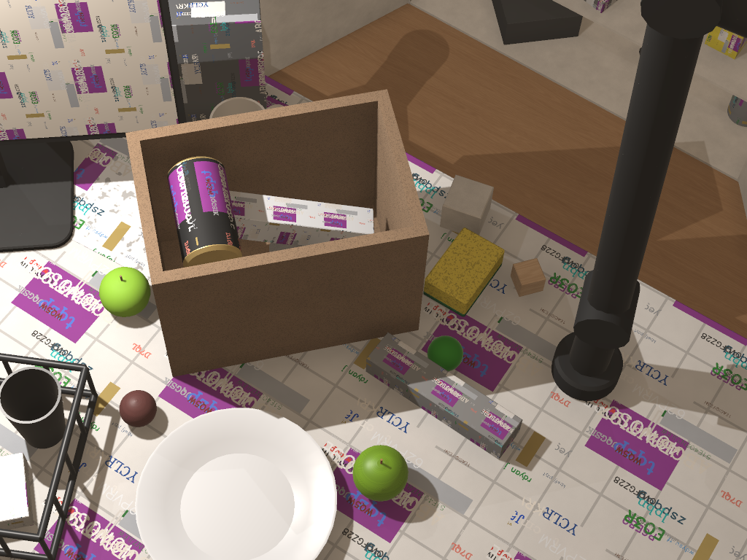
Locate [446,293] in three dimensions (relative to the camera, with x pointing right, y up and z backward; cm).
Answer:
(8.7, -1.6, -168.0)

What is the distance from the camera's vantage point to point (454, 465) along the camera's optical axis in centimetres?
160.5

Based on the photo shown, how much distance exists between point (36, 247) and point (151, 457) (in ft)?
1.084

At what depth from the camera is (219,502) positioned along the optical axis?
5.154ft

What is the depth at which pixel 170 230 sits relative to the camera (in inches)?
67.81

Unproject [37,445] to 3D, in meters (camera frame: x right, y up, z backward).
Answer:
(-0.384, -0.189, -1.592)

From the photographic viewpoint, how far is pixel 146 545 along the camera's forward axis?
152.2 centimetres

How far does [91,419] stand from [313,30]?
1.551 m

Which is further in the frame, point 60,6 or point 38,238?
point 38,238

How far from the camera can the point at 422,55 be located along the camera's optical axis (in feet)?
10.026

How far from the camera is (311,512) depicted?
1559 millimetres

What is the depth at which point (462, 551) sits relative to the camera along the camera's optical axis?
1.554 metres

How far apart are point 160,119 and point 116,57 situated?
0.408 feet

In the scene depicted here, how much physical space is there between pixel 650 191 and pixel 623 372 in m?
0.422

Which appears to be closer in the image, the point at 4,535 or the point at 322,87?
the point at 4,535

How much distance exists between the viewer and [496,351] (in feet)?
5.512
